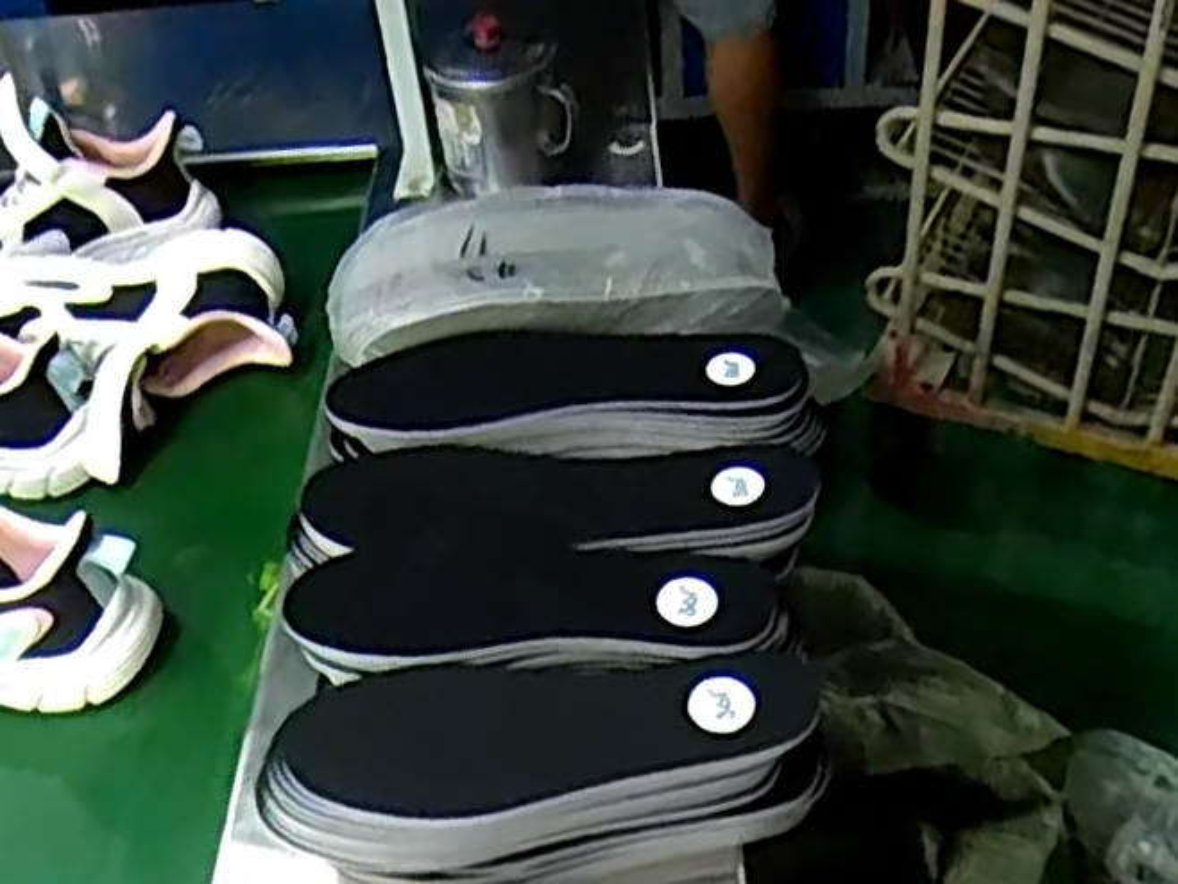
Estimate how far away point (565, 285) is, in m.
0.768
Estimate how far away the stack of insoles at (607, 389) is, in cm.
73.2
